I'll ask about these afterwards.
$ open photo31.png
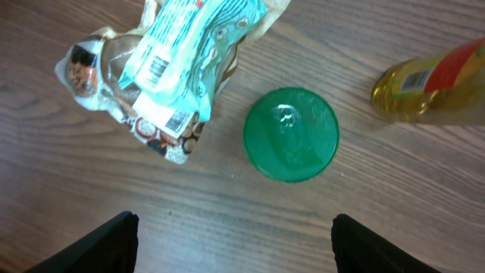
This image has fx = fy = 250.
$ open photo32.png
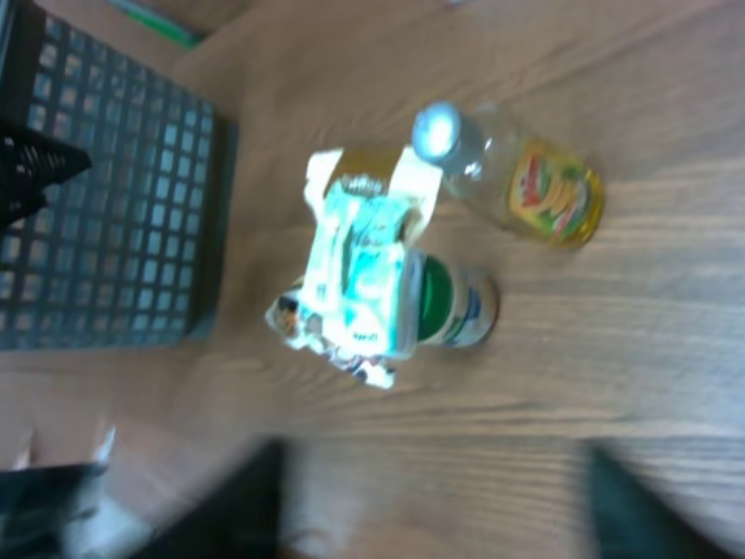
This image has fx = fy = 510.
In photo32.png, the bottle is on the right.
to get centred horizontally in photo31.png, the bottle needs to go left.
